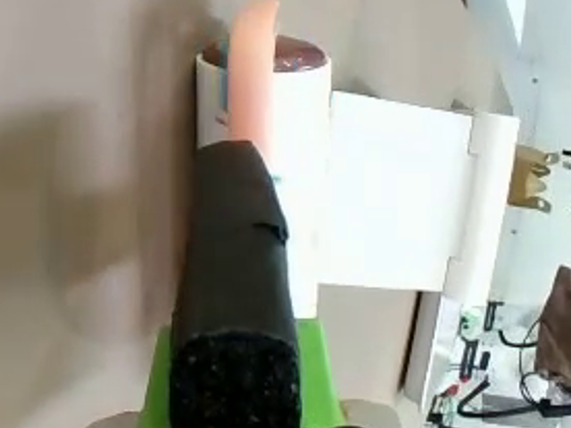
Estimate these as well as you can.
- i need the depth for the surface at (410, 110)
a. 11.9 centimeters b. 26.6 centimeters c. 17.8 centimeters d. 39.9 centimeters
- d
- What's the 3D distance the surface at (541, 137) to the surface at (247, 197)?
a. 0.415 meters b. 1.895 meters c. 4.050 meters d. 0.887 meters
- c
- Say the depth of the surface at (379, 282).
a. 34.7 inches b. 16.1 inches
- b
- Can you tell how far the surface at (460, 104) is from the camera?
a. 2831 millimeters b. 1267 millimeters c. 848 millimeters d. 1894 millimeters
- c
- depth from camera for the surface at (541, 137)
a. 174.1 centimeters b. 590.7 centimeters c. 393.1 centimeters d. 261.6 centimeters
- c
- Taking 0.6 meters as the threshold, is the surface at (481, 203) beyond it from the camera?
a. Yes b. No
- b
